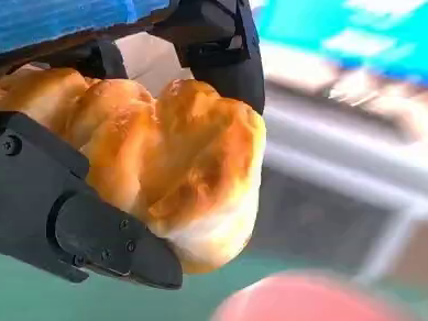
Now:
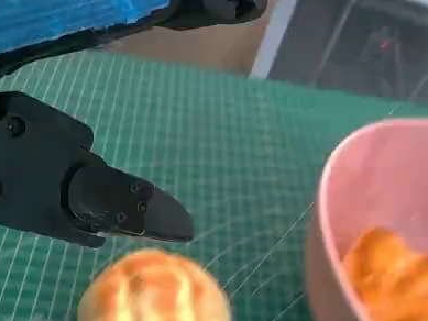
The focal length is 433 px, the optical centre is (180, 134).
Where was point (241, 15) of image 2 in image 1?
on the gripper
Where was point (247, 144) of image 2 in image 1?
[145, 312]
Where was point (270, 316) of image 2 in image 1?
out of view
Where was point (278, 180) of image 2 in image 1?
out of view
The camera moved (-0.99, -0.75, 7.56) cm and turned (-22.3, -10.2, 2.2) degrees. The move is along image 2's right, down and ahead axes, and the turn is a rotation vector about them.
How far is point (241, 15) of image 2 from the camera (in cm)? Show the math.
Match in image 1: it moves with the camera, so can't triangulate
Depth ≈ 12.6 cm
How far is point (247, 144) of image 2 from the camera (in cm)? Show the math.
Match in image 1: (145, 312)
Lens distortion: small
Corrected for the turn = (145, 312) rotated by (22.3, 10.2, -2.2) degrees = (226, 134)
Shift in x = 226 - 247 = -21 px
Pixels from centre = 226 - 180 = 46 px
Depth = (focal length * move right - pixels from centre * move ahead) / shift = (433 * (-0.99) - 46 * 7.56) / (-21) = (-428.67 - 347.76) / (-21) = -776.43 / (-21) = 37.0 cm
